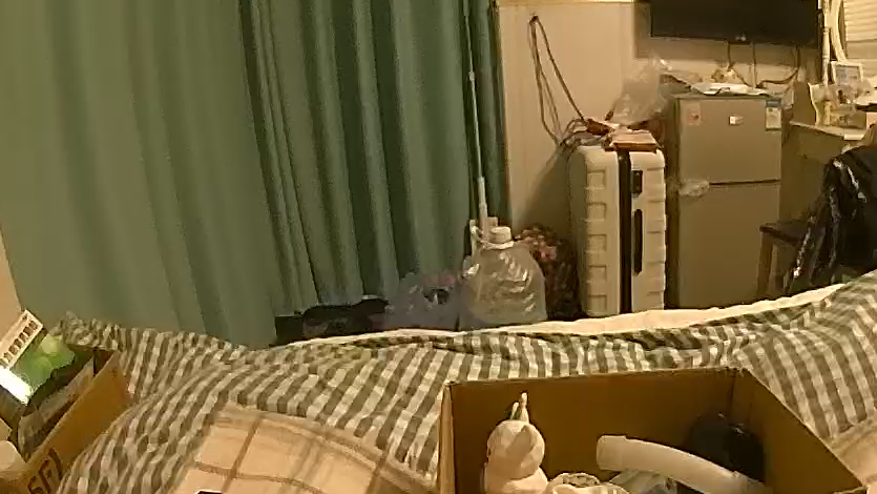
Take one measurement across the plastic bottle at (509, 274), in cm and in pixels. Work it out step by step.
Actual span: about 24.0 cm
Opposite edges: (462, 278), (541, 272)
Span in pixels = sqrt((541 - 462)^2 + (278 - 272)^2) = 79 px
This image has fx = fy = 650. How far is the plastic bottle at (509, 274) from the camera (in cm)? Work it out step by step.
Depth = focal length * actual span / span in pixels = 650 * 24.0 / 79 = 197.5 cm
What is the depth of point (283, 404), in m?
0.491
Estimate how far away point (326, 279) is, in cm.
250.8
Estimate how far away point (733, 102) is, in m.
2.016
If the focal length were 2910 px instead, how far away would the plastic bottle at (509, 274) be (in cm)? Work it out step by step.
Depth = focal length * actual span / span in pixels = 2910 * 24.0 / 79 = 884.1 cm
